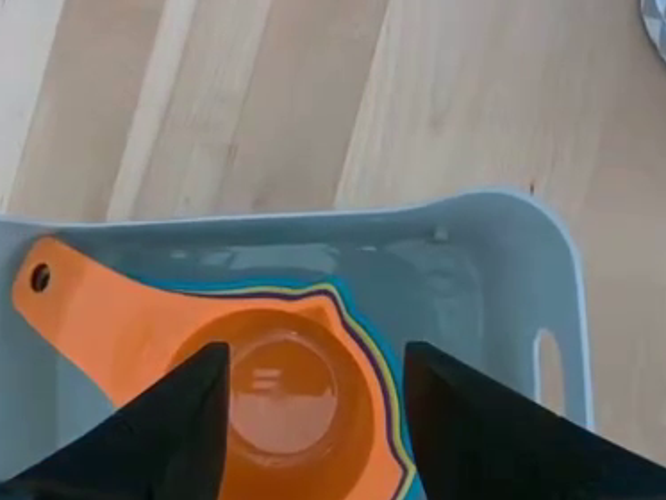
Prompt: Tell me the distance from the viewpoint to the orange cup at x=274, y=404. (Unit: cm)
Response: 17.5cm

Prompt: Vertical misalignment, gripper frame, to the orange cup at x=274, y=404: how much and which way (cm)?
Response: down 4.5cm

Prompt: What left-right shift would put the TCP in line with the orange cup at x=274, y=404 (cm)?
Response: left 0.6cm

